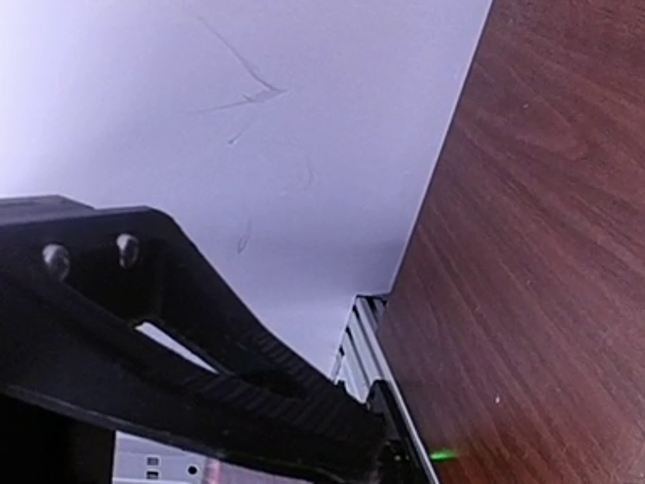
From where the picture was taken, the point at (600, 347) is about 27.4 cm away.
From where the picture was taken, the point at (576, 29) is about 32.2 cm away.
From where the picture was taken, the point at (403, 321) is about 51.5 cm away.
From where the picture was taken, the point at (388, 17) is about 46.5 cm away.
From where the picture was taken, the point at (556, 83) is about 33.9 cm away.
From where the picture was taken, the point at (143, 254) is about 11.5 cm away.
